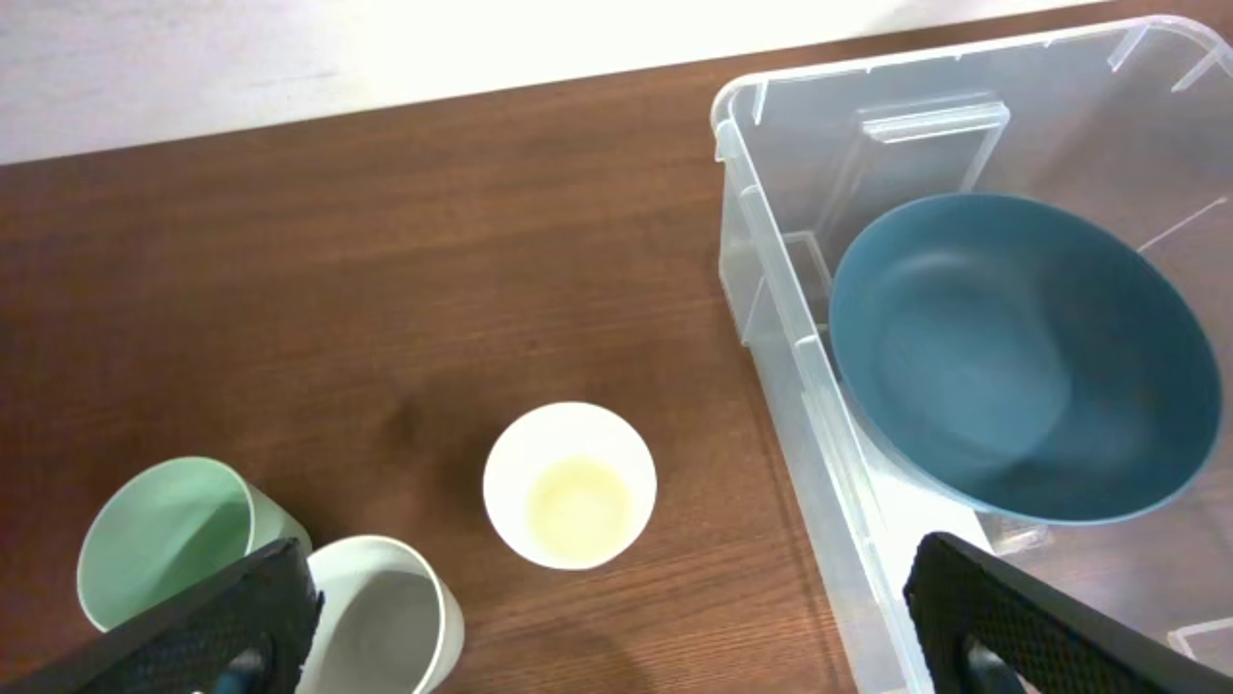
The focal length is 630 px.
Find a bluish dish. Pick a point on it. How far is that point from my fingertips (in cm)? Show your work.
Where the fingertips would meet: pixel (612, 571), depth ≈ 9.5 cm
Bluish dish: pixel (1029, 373), depth ≈ 38.8 cm
Forward = object depth − fingertip depth = 38.8 − 9.5 = 29.3 cm
Right of the fingertips ≈ 25.8 cm
Down from the fingertips ≈ -1.9 cm
Distance = √(forward² + right² + down²) = √(29.3² + 25.8² + (-1.9)²) = 39.1 cm
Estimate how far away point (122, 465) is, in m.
0.38
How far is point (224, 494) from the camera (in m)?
0.33
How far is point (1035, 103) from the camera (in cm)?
36.8
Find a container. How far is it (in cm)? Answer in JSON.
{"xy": [1075, 116], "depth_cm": 38.2}
